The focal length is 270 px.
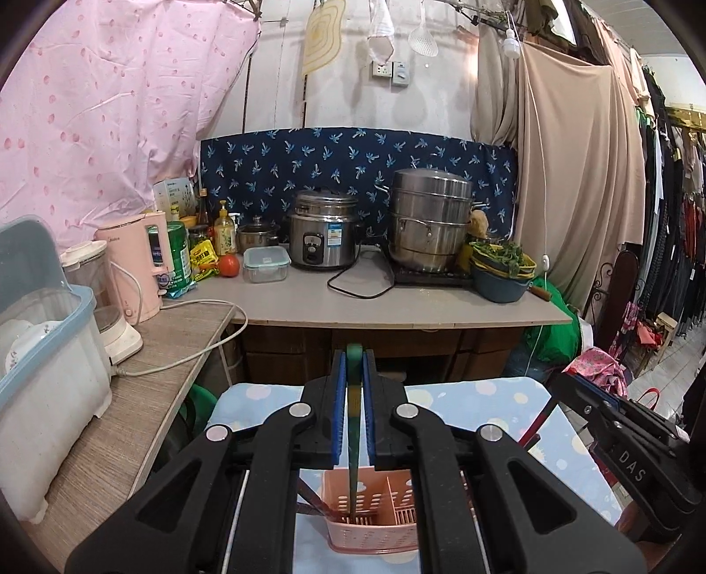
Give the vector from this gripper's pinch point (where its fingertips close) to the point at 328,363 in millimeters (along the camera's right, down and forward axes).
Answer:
(-85, 218, 738)

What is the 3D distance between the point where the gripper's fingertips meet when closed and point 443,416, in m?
0.390

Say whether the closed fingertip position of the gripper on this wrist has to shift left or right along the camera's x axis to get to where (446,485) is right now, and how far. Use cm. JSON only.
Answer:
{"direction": "right", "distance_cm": 2.1}

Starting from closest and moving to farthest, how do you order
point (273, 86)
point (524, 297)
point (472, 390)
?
point (472, 390) < point (524, 297) < point (273, 86)

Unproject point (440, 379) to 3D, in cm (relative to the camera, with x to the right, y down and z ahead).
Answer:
(33.5, 36.3, 97.5)

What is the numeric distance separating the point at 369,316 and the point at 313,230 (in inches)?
14.08

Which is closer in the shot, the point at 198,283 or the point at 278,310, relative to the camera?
the point at 278,310

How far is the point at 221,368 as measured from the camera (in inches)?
26.30

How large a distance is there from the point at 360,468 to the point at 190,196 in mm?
1202

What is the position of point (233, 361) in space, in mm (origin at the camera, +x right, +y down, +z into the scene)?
(-396, 248, 810)

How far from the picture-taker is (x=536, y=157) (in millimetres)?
892

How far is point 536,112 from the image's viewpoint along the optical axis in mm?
803

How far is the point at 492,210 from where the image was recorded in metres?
1.058

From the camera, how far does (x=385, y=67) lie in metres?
0.927

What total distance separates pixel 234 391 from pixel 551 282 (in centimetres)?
151.1

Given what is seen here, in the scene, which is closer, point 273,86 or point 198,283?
point 198,283

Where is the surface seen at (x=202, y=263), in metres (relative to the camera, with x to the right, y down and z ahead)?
(-0.528, -0.081, 0.843)

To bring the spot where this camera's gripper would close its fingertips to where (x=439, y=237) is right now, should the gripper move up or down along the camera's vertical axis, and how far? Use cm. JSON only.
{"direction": "up", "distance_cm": 18.7}

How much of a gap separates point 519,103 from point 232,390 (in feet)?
4.825

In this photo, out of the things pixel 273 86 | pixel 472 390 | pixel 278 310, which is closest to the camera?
pixel 472 390

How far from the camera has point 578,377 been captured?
12.9 cm

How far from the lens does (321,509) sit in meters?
0.145

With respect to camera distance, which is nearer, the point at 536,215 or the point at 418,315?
the point at 418,315

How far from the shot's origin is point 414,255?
33.75 inches

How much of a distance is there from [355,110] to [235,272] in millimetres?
874

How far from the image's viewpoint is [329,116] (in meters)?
1.051

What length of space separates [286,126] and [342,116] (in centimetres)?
25.6
